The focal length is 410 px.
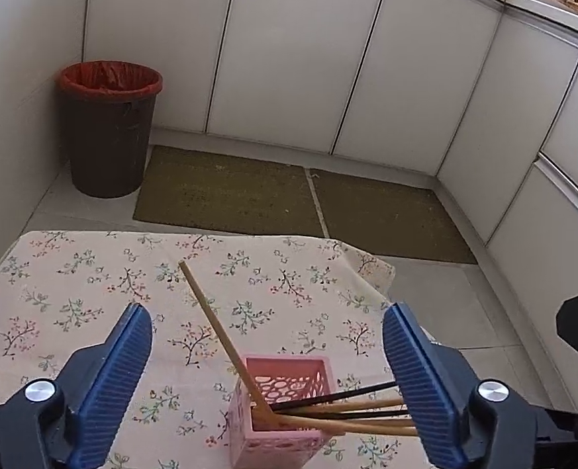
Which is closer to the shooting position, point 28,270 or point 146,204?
point 28,270

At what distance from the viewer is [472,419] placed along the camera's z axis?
7.9 centimetres

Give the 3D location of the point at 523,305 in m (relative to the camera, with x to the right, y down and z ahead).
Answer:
(0.599, 0.190, 0.912)

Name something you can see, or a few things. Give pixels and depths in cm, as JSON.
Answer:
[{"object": "flowered tablecloth", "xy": [71, 299], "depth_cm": 41.8}, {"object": "red liner", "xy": [113, 77], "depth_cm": 95.8}, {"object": "pink perforated holder", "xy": [277, 447], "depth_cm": 29.9}]

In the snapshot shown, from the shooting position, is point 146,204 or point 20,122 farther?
point 146,204

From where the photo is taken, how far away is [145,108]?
0.87m

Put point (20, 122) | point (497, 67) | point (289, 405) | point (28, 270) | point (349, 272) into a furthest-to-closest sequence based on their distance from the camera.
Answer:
point (497, 67)
point (20, 122)
point (349, 272)
point (28, 270)
point (289, 405)

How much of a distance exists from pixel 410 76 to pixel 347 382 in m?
0.99

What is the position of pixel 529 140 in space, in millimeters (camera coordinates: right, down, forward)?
(641, -238, 929)

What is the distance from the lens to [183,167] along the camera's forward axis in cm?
116.6

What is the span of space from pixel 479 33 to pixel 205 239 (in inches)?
41.87

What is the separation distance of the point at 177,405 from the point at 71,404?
32.2 centimetres

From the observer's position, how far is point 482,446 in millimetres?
71

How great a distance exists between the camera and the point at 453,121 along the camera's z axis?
1.24 meters

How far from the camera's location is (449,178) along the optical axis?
1.30 metres

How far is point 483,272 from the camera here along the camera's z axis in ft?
3.71

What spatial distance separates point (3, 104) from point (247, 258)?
1.799 feet

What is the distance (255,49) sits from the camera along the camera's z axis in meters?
1.04
